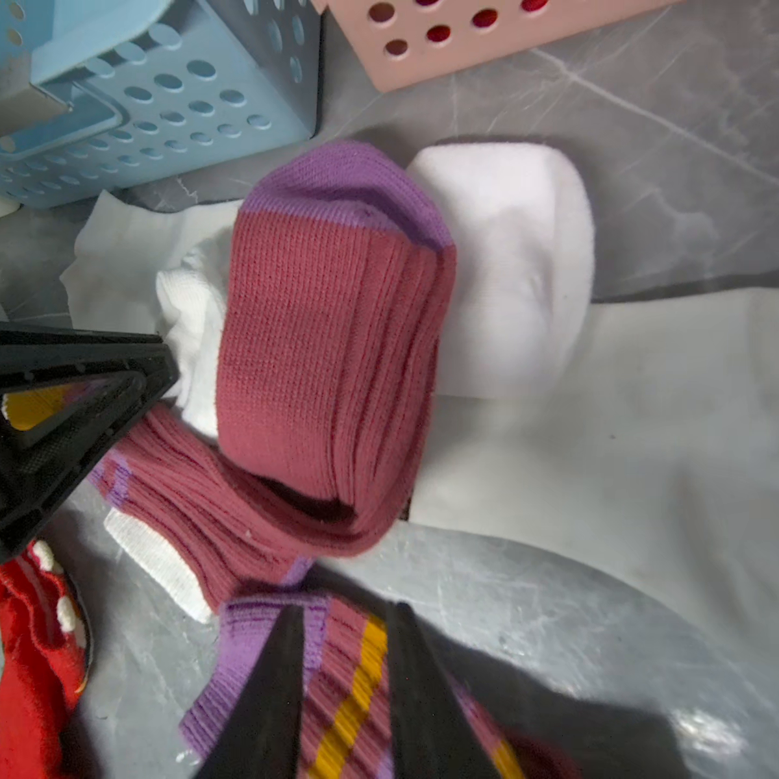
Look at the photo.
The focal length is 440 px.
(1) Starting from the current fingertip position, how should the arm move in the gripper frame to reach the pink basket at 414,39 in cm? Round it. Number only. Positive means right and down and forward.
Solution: [3, -12, 12]
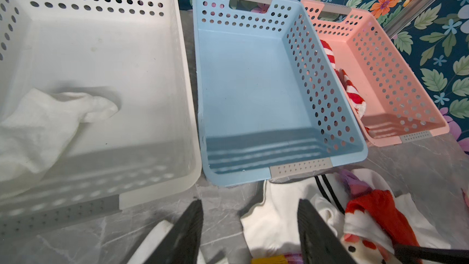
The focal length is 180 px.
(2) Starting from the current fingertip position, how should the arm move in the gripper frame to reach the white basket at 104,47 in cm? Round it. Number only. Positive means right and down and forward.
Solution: [-23, -4, 22]
